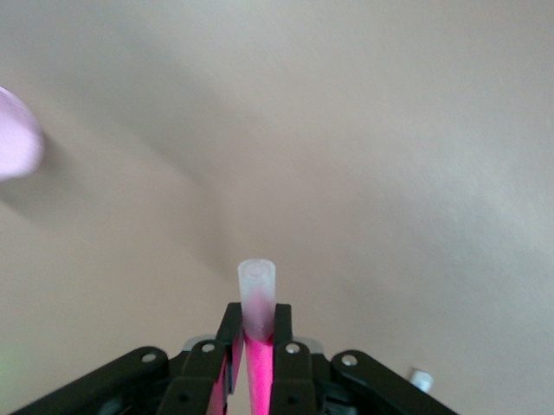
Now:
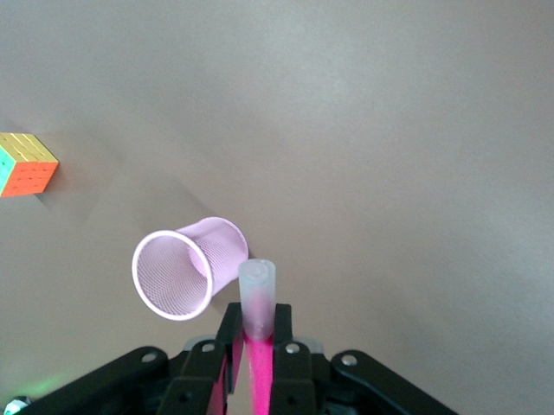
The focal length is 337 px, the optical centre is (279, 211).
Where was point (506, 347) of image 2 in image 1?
[354, 207]
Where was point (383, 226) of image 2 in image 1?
[195, 67]
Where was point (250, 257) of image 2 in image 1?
[40, 134]
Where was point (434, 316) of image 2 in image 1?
[274, 181]
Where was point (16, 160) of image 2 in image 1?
out of view
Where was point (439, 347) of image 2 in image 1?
[283, 220]
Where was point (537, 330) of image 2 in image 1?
[384, 182]
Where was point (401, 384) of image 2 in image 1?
on the gripper
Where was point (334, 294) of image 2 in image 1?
[154, 170]
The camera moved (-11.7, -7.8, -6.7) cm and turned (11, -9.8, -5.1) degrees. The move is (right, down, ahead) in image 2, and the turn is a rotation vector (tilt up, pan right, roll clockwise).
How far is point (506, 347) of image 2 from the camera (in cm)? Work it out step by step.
Match in image 1: (354, 207)
Lens distortion: small
With the camera's turn undone = (354, 207) rotated by (-11, 9.8, 5.1) degrees = (417, 284)
Shift in x = 417 - 506 = -89 px
Pixels from centre = 417 - 279 = 138 px
Depth = (focal length * move right - pixels from centre * move ahead) / shift = (337 * (-11.7) - 138 * (-6.7)) / (-89) = (-3942.9 - (-924.6)) / (-89) = -3018.3 / (-89) = 33.9 cm
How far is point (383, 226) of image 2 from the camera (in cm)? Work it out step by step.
Match in image 1: (195, 67)
Lens distortion: small
With the camera's turn undone = (195, 67) rotated by (-11, 9.8, 5.1) degrees = (267, 137)
Shift in x = 267 - 383 = -116 px
Pixels from centre = 267 - 279 = -12 px
Depth = (focal length * move right - pixels from centre * move ahead) / shift = (337 * (-11.7) - (-12) * (-6.7)) / (-116) = (-3942.9 - 80.4) / (-116) = -4023.3 / (-116) = 34.7 cm
